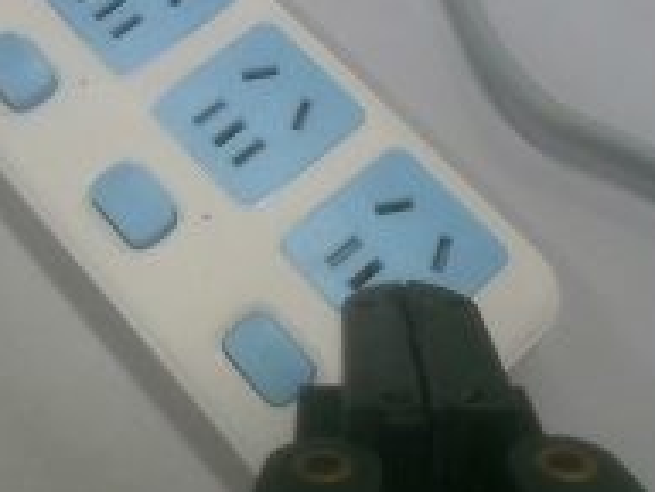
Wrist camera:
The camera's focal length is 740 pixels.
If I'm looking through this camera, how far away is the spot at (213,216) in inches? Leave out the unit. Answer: 5.9
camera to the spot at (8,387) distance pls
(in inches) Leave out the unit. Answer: 6.5
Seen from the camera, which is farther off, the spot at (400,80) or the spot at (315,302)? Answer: spot at (400,80)
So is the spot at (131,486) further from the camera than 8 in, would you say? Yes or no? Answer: No.
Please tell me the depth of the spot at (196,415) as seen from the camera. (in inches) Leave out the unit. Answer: 6.4
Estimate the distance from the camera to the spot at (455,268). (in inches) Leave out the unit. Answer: 5.8
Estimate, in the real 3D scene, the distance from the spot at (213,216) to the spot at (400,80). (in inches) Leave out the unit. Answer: 2.9
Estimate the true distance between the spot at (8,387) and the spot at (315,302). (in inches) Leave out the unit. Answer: 3.0
